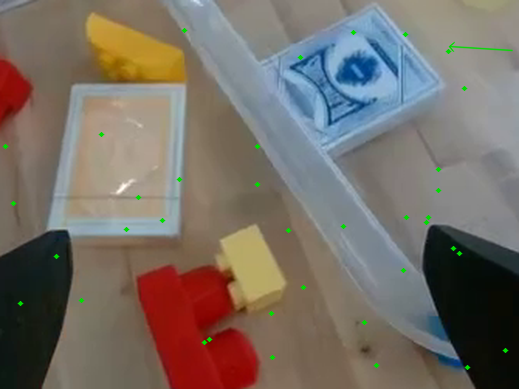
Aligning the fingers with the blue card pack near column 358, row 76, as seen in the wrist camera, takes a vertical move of 0.006 m up.
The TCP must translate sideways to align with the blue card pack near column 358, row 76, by 0.069 m to the right.
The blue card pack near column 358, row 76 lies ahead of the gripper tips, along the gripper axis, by 0.186 m.
